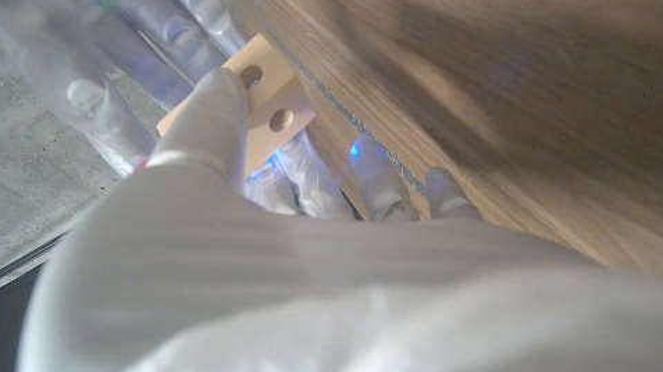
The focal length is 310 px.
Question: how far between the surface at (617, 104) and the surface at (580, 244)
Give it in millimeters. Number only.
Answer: 69

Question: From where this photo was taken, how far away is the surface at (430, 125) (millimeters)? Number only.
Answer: 217

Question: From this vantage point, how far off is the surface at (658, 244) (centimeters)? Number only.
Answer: 11.3

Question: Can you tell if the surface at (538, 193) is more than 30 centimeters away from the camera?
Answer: no

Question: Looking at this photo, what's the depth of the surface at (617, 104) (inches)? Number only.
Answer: 4.1

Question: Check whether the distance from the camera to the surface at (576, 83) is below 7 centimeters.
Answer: no

